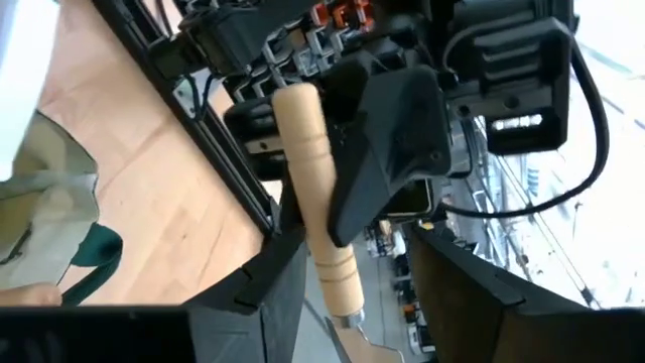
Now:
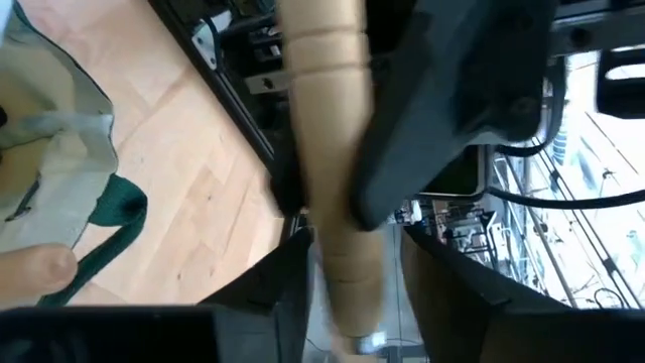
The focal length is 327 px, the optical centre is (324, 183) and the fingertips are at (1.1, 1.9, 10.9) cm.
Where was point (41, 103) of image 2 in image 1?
[35, 163]
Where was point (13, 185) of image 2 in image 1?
[6, 232]
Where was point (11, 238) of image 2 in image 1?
[5, 279]
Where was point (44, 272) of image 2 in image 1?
[37, 304]
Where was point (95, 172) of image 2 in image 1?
[79, 222]
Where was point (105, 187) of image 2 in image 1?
[87, 233]
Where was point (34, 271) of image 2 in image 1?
[28, 305]
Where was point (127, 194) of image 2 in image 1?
[105, 238]
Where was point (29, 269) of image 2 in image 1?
[24, 304]
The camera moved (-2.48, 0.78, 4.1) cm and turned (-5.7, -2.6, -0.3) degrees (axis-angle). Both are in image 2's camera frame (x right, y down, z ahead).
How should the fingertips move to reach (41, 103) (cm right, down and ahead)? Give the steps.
In image 1: (35, 163)
Lens distortion: small
Without the rotation = (35, 163) rotated by (5.7, 2.6, 0.3) degrees = (58, 130)
Disparity in y = 130 - 103 = 27 px
Pixels from centre = 130 - 183 = -53 px
Depth = (focal length × move down - pixels from centre × move ahead) / disparity = (327 × 0.78 - (-53) × 4.1) / 27 = (255.06 - (-217.3)) / 27 = 472.36 / 27 = 17.5 cm
Right of the camera ≈ -15.4 cm
Down from the camera ≈ -4.4 cm
Offset = (right, down, depth) - fingertips = (-15.4, -4.4, 17.5) - (1.1, 1.9, 10.9) = (-16.5, -6.3, 6.6) cm
Is that point where the fingertips would close? no
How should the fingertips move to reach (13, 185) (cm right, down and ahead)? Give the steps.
In image 1: (6, 232)
Lens distortion: small
Without the rotation = (6, 232) rotated by (5.7, 2.6, 0.3) degrees = (36, 196)
Disparity in x = 36 - 13 = 23 px
Pixels from centre = 36 - 324 = -288 px
Depth = (focal length × move right - pixels from centre × move ahead) / disparity = (327 × (-2.48) - (-288) × 4.1) / 23 = (-810.96 - (-1180.8)) / 23 = 369.84 / 23 = 16.1 cm
Right of the camera ≈ -15.5 cm
Down from the camera ≈ 0.1 cm
Offset = (right, down, depth) - fingertips = (-15.5, 0.1, 16.1) - (1.1, 1.9, 10.9) = (-16.6, -1.8, 5.2) cm
Is that point where the fingertips would close? no
